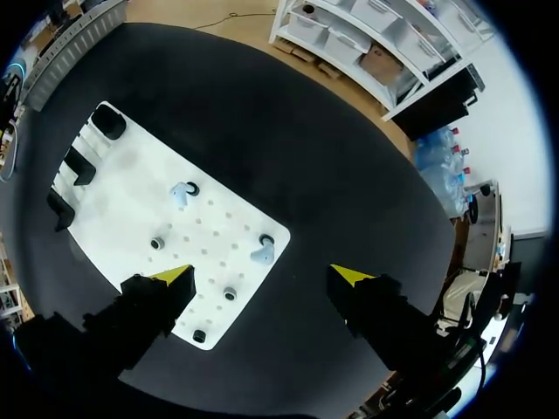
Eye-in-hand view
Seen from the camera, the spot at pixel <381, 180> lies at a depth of 0.211 m.
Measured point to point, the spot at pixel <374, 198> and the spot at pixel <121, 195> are 0.287 m apart.
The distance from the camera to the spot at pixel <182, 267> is 0.091 m.
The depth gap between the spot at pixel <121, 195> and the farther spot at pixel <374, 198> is 0.061 m.
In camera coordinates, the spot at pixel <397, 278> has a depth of 0.203 m.
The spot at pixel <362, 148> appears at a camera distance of 0.210 m.
